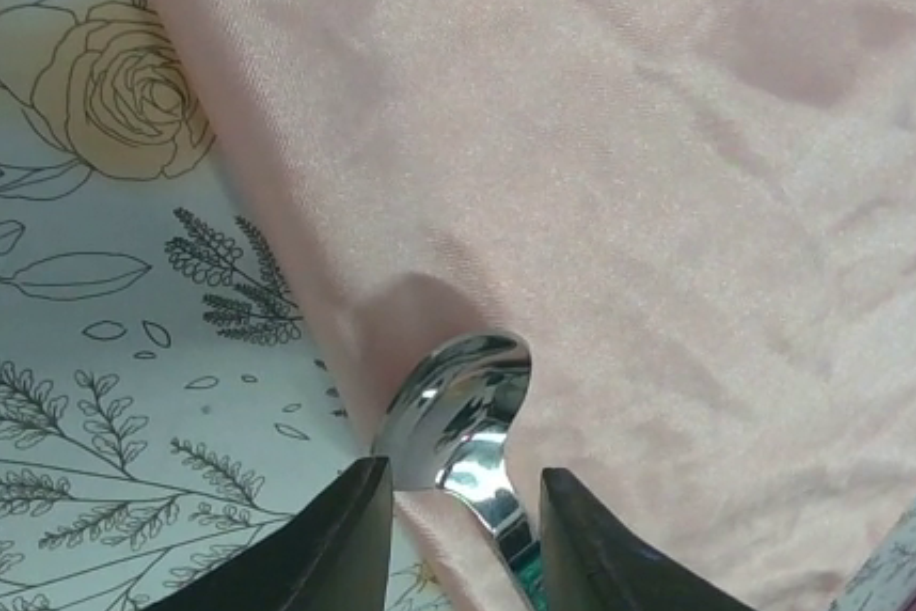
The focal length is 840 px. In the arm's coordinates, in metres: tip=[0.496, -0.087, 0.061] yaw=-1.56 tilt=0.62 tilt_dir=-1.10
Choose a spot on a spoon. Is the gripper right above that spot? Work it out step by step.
Spoon: at (447, 421)
Where the gripper would land: (366, 378)
Offset right in the image ≈ 0.011 m
Offset up in the image ≈ -0.007 m
Image right, in the arm's axes = (cos(yaw), sin(yaw)) = (cos(-1.56), sin(-1.56)) = (0.011, -1.000)
Image up, in the arm's axes = (-sin(yaw), cos(yaw)) = (1.000, 0.011)
Move = offset right × image right + offset up × image up = 0.011 × (0.011, -1.000) + (-0.007) × (1.000, 0.011) = (-0.007, -0.011) m
New position = tip + move = (0.496, -0.087) + (-0.007, -0.011) = (0.489, -0.098) m
Length of the move = √((-0.007)² + (-0.011)²) = 0.013 m
Lined up (within 0.02 m)? 0.013 < 0.02, so yes
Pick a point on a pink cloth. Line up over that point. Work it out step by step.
Pink cloth: at (778, 139)
Where the gripper would land: (366, 378)
Offset right in the image ≈ 0.109 m
Offset up in the image ≈ 0.033 m
Image right, in the arm's axes = (cos(yaw), sin(yaw)) = (cos(-1.56), sin(-1.56)) = (0.011, -1.000)
Image up, in the arm's axes = (-sin(yaw), cos(yaw)) = (1.000, 0.011)
Move = offset right × image right + offset up × image up = 0.109 × (0.011, -1.000) + 0.033 × (1.000, 0.011) = (0.034, -0.109) m
New position = tip + move = (0.496, -0.087) + (0.034, -0.109) = (0.530, -0.196) m
Length of the move = √(0.034² + (-0.109)²) = 0.114 m
Already lined up (within 0.02 m)? 0.114 ≥ 0.02, so no
